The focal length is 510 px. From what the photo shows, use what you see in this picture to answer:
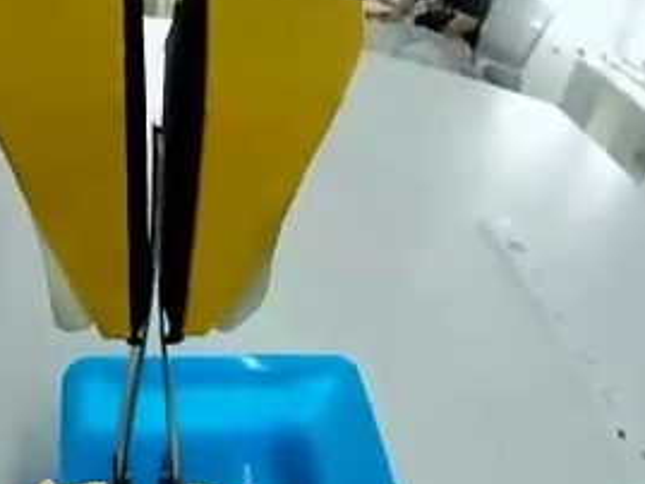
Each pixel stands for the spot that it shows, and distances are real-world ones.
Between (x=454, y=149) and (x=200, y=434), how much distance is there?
0.48 metres

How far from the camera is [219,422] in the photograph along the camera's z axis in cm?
21.3

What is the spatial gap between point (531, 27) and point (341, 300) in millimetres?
2380

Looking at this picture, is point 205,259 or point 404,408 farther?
point 404,408

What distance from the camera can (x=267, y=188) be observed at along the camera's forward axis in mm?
62

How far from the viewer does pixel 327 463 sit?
212 millimetres

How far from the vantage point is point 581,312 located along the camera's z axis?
424 millimetres

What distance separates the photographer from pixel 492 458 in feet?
0.88

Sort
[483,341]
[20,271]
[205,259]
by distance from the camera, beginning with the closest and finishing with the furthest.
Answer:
[205,259] → [20,271] → [483,341]

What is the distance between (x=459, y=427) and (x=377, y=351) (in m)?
0.07

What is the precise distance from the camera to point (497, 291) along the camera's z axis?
397mm

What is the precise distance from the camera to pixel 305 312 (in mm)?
306

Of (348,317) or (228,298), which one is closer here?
(228,298)

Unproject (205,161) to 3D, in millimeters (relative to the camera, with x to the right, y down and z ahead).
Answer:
(-14, -10, 58)

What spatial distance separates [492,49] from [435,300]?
200.7 centimetres

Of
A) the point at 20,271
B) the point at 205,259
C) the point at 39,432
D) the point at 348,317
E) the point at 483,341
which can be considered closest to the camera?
the point at 205,259

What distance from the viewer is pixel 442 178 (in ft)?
1.69

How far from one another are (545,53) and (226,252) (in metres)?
3.26

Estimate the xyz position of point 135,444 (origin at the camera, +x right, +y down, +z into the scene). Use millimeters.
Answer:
(-77, 89, 197)

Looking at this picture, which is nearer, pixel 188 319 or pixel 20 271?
pixel 188 319

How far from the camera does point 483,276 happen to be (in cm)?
40.5

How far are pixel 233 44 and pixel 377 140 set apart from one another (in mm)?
492

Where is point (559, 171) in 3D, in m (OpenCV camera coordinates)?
(0.363, -0.102, 0.696)
